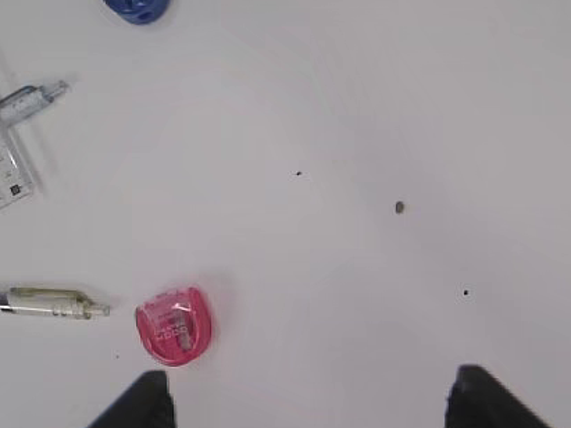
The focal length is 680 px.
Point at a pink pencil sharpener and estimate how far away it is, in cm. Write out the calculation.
Location: (172, 320)
Edge pixels: (163, 293), (189, 362)
Apparent size = sqrt((189 - 163)^2 + (362 - 293)^2) = 74 px
Real size ≈ 4.1 cm
Depth = focal length * real size / apparent size = 680 * 4.1 / 74 = 37.7 cm
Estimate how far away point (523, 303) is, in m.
0.364
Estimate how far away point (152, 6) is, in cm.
37.6
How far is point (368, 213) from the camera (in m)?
0.375
